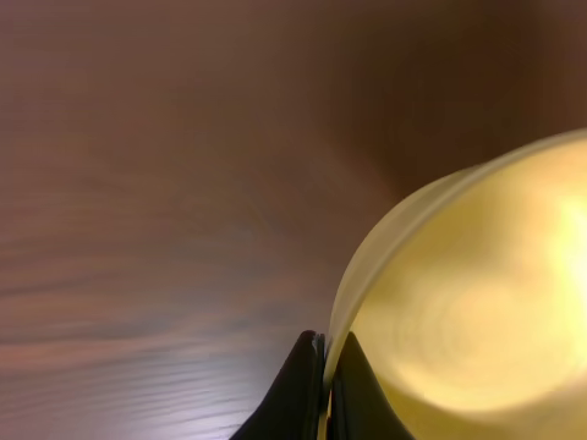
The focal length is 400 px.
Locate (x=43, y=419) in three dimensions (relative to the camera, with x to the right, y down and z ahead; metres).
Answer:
(-0.149, 0.119, 0.247)

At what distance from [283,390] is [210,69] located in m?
0.220

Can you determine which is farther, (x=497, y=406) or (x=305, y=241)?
(x=305, y=241)

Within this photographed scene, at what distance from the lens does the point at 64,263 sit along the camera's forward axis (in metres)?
0.248

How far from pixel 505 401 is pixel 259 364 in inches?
5.61

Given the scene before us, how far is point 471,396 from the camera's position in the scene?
13.4cm

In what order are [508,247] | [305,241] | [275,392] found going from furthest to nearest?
[305,241] → [508,247] → [275,392]

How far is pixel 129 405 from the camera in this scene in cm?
24.4

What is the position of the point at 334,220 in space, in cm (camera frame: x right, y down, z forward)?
(2.5, 0.0, 23.7)

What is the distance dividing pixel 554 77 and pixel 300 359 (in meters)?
0.248

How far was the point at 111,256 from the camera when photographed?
0.808 feet

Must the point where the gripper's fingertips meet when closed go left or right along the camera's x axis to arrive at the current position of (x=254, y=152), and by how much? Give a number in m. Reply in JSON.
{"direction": "left", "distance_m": 0.030}

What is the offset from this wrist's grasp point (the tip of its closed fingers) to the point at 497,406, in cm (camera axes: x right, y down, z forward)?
(6.5, 3.1, 3.9)

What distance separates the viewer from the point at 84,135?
249 millimetres

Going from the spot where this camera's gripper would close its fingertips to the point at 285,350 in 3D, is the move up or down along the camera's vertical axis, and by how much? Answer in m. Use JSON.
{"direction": "down", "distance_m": 0.043}

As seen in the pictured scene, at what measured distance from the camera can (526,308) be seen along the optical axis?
0.415 feet

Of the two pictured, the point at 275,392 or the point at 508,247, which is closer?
the point at 275,392

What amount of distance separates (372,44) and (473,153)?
9.0 centimetres

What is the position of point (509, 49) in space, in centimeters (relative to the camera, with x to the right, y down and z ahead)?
(13.2, -10.5, 23.2)

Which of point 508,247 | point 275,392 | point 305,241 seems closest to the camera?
point 275,392

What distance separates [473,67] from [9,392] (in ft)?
1.121

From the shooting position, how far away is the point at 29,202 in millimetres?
250

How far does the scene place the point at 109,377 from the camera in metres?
0.245

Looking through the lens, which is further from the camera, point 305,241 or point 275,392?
point 305,241

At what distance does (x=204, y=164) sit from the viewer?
0.243 metres

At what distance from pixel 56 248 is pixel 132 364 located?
8.4 centimetres

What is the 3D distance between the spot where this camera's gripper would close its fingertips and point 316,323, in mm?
145
